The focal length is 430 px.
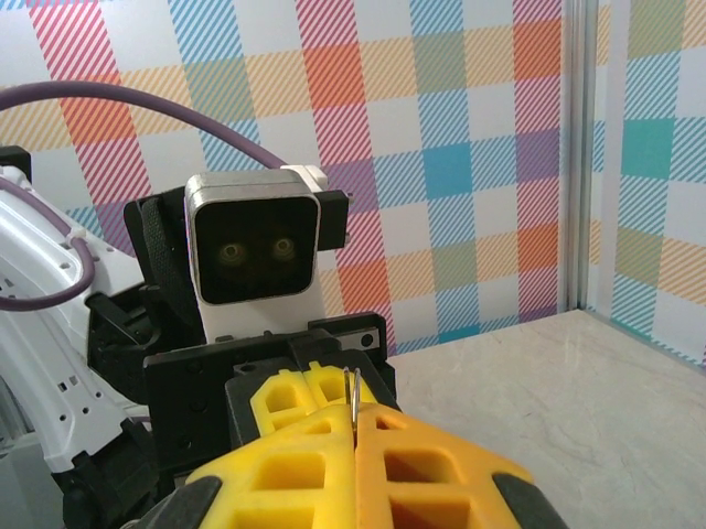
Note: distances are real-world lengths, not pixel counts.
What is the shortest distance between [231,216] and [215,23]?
0.591m

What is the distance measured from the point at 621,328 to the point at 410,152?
1.607 ft

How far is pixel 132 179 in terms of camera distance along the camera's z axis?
2.127ft

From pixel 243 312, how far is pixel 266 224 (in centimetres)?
4.1

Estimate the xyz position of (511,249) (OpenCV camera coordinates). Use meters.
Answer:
(0.311, -0.031, 0.824)

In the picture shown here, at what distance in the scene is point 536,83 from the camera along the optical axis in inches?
29.11

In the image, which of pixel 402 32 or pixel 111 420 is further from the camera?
pixel 402 32

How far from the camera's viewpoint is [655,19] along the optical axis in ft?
1.993

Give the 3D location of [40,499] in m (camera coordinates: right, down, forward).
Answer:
(-0.400, 0.304, 0.559)

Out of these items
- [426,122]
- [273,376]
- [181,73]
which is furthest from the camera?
[426,122]

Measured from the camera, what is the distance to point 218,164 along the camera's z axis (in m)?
0.670

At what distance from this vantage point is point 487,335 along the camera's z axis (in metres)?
0.778

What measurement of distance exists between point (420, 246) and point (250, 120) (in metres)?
0.356

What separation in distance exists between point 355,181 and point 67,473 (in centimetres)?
53.6

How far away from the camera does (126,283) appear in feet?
0.981

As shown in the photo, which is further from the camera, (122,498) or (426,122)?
(426,122)

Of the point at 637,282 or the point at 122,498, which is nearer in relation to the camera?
the point at 122,498

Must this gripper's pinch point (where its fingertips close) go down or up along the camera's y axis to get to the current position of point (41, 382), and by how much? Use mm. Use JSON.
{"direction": "down", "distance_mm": 68}

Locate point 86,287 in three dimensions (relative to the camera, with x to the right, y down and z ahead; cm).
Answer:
(-17.3, 1.4, 28.5)

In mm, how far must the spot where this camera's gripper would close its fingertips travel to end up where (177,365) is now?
83

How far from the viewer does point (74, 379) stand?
0.396 meters

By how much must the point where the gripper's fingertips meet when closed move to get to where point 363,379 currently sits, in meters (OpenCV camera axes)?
(0.004, 0.003, 0.052)

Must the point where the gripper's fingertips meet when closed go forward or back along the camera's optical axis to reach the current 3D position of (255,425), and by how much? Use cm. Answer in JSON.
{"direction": "forward", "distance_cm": 2.8}

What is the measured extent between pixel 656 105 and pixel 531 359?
42.3cm

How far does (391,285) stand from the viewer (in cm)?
78.8

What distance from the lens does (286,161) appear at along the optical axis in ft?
2.247

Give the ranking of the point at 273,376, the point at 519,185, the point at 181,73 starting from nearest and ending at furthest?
the point at 273,376 → the point at 181,73 → the point at 519,185
